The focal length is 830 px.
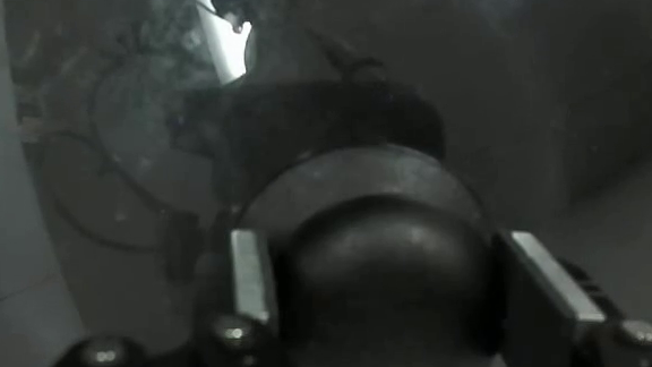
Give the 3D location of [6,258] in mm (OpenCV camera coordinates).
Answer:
(-81, 19, 203)

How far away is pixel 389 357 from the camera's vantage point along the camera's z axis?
6.30 inches

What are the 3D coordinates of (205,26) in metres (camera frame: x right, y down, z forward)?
(-0.030, -0.038, 0.200)

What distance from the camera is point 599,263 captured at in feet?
0.72

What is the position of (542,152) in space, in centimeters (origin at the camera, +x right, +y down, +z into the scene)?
(5.4, -0.8, 21.6)

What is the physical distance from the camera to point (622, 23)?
21.6cm

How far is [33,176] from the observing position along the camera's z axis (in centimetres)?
20.1

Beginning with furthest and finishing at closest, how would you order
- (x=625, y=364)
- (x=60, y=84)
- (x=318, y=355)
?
(x=60, y=84), (x=318, y=355), (x=625, y=364)

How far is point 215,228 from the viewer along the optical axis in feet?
0.68

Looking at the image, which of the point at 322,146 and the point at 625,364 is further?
the point at 322,146

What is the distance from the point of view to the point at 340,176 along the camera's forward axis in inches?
6.68

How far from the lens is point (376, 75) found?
0.21 m

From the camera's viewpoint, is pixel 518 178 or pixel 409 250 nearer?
pixel 409 250

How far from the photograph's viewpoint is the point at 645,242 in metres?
0.22

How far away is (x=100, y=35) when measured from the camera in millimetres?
198

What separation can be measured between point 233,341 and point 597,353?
5.4cm

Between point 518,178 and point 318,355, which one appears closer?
point 318,355

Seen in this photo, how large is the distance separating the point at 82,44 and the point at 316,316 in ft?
0.30

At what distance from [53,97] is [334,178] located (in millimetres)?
77

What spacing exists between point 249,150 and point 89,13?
5.1 cm

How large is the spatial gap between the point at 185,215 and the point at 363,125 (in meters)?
0.05

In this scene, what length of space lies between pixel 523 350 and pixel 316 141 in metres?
0.07

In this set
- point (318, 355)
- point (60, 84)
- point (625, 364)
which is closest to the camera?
point (625, 364)
